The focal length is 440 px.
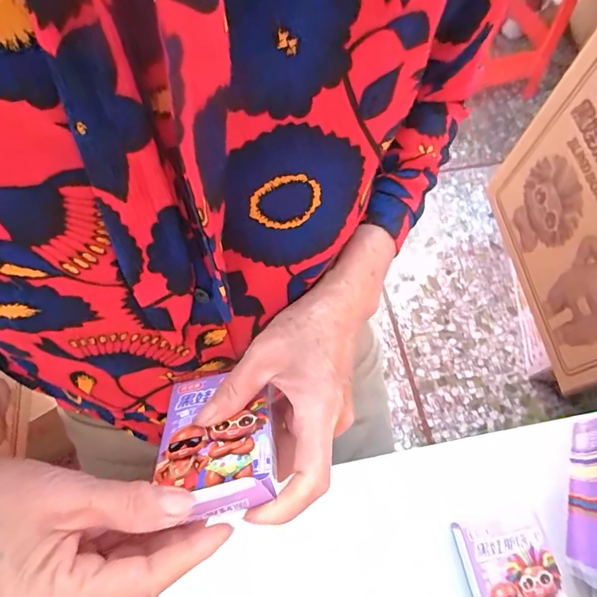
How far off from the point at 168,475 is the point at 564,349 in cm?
89.3

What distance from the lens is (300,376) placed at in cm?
23.8

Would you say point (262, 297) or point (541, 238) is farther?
point (541, 238)

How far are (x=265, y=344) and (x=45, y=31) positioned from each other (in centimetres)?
16.9

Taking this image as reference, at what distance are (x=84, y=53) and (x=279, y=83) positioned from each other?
7.5 cm

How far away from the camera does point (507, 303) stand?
115.3 centimetres

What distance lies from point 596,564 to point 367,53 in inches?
15.26

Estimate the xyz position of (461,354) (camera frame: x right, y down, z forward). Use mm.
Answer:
(405, 142, 1097)

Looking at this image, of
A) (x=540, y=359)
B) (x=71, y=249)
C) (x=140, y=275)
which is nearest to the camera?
(x=71, y=249)

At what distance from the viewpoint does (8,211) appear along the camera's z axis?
0.19 metres

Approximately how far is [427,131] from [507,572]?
1.110 feet

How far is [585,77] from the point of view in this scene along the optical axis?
0.77 m

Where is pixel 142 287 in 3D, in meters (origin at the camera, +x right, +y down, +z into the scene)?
(-0.087, -0.006, 0.240)

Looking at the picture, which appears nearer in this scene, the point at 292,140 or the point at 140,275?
the point at 292,140

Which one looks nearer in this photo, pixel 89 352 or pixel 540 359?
pixel 89 352

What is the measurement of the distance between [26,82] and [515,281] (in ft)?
3.93

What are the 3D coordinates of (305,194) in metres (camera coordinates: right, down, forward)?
(0.003, -0.052, 0.224)

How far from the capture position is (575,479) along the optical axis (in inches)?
14.92

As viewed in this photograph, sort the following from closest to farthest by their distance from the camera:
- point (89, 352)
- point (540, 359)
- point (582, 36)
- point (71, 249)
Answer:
point (71, 249) → point (89, 352) → point (540, 359) → point (582, 36)

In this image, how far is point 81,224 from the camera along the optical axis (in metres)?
0.21

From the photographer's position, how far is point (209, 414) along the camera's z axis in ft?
0.80

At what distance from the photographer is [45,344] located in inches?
9.69

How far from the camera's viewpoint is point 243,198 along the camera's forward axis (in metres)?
0.22
